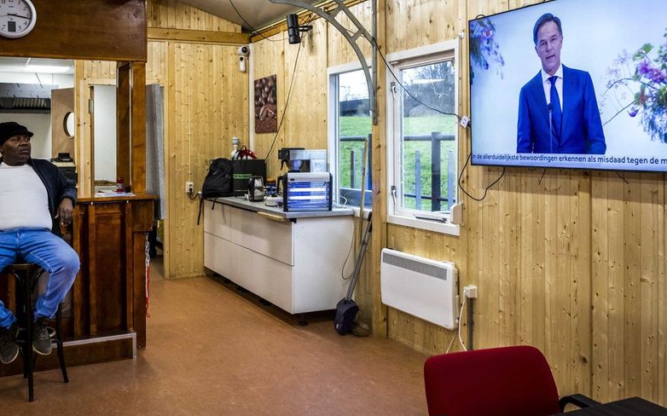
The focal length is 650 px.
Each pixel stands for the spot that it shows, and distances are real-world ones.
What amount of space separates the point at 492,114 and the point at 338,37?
2.25 metres

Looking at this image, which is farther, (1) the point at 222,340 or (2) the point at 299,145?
(2) the point at 299,145

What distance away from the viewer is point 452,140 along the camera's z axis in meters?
4.46

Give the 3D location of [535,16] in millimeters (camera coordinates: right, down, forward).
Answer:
(1079, -1026, 3511)

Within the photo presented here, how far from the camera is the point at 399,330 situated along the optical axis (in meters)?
5.00

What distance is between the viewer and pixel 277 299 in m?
5.64

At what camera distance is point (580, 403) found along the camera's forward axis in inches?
77.1

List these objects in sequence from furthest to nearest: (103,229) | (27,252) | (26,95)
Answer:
1. (26,95)
2. (103,229)
3. (27,252)

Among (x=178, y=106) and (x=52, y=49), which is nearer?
(x=52, y=49)

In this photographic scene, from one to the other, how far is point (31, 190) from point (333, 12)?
8.86ft

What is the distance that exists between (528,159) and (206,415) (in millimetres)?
2260

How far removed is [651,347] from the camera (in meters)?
3.15

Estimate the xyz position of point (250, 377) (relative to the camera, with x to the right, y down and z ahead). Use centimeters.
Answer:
(-54, 109, 422)

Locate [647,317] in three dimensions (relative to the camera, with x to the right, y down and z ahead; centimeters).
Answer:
(148, 52, 316)

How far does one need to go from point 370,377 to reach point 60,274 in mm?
2030

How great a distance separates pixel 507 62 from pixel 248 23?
433 centimetres

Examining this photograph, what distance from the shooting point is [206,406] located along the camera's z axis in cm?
373

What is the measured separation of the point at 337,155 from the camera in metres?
6.02

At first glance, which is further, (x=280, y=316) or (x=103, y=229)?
(x=280, y=316)

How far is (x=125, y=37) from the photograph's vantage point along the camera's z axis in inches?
182

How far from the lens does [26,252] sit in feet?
12.8

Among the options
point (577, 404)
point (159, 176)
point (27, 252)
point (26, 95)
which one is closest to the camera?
point (577, 404)

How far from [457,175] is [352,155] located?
5.39 feet
